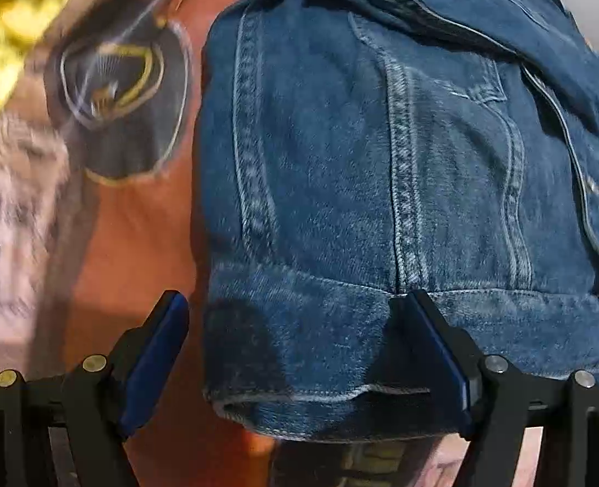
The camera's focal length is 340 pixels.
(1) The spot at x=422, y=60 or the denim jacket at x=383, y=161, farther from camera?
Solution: spot at x=422, y=60
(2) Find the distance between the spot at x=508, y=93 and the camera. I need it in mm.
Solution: 152
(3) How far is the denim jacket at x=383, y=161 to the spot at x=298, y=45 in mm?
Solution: 76
